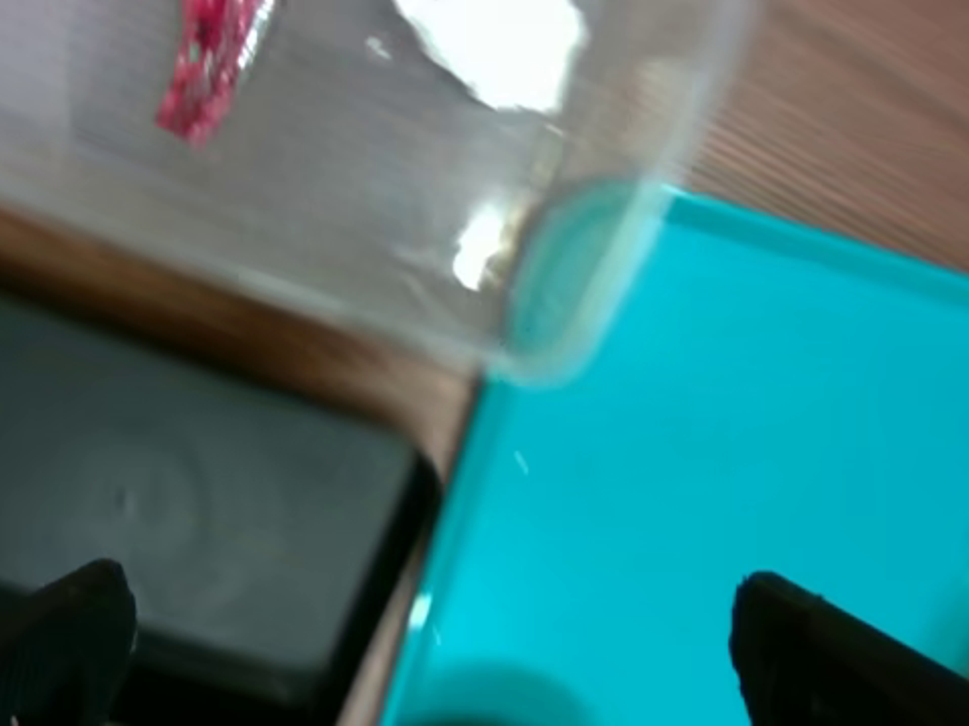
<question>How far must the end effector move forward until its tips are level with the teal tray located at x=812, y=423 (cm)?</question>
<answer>22.2 centimetres or so.</answer>
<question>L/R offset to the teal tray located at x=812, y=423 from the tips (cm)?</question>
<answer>About 19.7 centimetres right, I think.</answer>
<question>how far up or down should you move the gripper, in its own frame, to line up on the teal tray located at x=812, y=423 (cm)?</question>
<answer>It's 10.6 centimetres down.</answer>
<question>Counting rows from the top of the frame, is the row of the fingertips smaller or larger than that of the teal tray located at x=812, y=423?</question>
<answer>The row number is larger for the fingertips.</answer>
